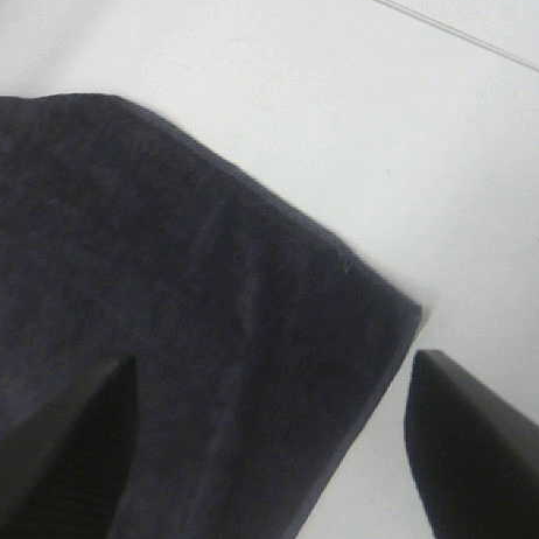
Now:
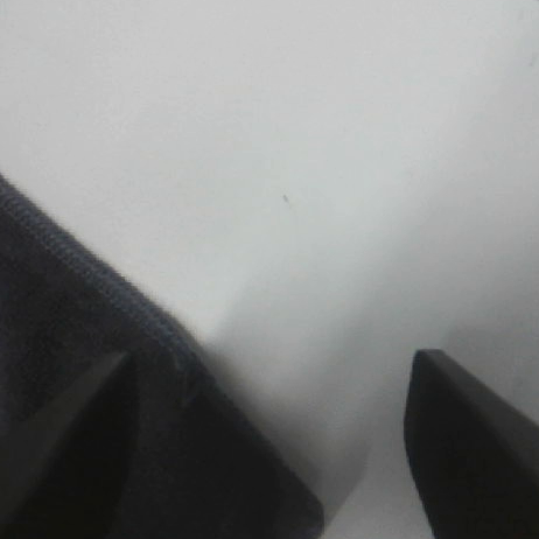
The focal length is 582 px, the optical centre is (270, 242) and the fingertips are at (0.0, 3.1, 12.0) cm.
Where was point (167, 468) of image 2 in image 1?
[338, 303]
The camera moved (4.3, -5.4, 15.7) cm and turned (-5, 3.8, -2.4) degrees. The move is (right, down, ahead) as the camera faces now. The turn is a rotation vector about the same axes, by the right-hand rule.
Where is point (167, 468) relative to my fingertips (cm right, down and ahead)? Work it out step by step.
Match in image 1: (338, 303)
Lens distortion: small
Corrected for the turn = (338, 303) rotated by (5, -3.8, 2.4) degrees = (297, 254)
Parallax in y = 254 − 468 = -214 px
Pixels from centre = 254 − 242 = 12 px
Depth = (focal length × move down − pixels from centre × move ahead) / parallax = (582 × (-5.4) − 12 × 15.7) / (-214) = (-3142.8 − 188.4) / (-214) = -3331.2 / (-214) = 15.6 cm
Right of the camera = (x − centre x) × depth / focal length = (167 − 270) × 15.6 / 582 = -2.8 cm
Down from the camera = (y − centre y) × depth / focal length = (468 − 242) × 15.6 / 582 = 6.1 cm
Offset = (right, down, depth) − fingertips = (-2.8, 6.1, 15.6) − (0.0, 3.1, 12.0) = (-2.8, 3.0, 3.6) cm
If I closed now, would that point be between the fingertips? no
